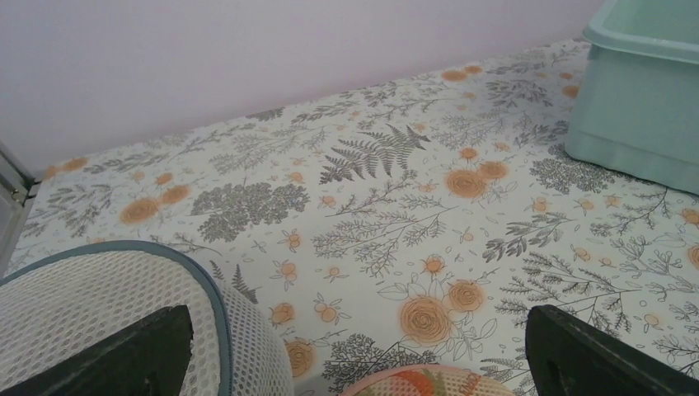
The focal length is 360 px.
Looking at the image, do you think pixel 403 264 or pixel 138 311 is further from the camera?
pixel 403 264

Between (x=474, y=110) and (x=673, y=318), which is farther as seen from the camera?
(x=474, y=110)

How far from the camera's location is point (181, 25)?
0.436 metres

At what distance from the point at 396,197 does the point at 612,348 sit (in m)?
0.322

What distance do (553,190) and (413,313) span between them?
21.4cm

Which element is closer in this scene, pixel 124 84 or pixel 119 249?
pixel 119 249

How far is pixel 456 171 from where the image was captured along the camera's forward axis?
0.412 meters

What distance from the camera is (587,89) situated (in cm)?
35.2

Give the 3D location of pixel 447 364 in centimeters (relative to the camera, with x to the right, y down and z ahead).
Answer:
(7.0, 12.1, 25.7)

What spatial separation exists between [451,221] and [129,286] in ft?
0.927

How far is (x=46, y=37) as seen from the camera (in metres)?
0.397

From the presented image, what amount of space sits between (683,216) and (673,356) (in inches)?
6.31

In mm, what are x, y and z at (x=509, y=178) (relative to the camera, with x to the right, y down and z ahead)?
(176, -20, 397)

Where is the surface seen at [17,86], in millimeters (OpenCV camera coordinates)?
(-393, -131, 417)

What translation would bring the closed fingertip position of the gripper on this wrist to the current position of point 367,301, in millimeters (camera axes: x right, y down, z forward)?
(12, 53, 203)

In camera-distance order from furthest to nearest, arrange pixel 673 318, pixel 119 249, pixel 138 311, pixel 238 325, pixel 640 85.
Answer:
1. pixel 640 85
2. pixel 673 318
3. pixel 238 325
4. pixel 119 249
5. pixel 138 311

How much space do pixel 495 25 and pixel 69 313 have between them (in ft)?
2.203

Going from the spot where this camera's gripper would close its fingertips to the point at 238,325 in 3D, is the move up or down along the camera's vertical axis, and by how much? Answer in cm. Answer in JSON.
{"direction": "down", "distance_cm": 4.3}

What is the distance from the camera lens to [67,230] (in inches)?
15.00

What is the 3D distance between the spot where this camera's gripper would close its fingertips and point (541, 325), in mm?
46

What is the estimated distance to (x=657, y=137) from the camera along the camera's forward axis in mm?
337

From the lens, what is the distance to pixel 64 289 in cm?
15.5

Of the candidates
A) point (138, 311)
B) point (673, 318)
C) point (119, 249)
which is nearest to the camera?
point (138, 311)

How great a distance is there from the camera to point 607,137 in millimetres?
367

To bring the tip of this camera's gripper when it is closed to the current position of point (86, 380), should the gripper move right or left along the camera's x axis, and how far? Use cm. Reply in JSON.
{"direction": "left", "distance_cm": 4.7}

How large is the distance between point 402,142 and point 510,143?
134 millimetres

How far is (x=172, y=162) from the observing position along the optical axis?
18.06 inches
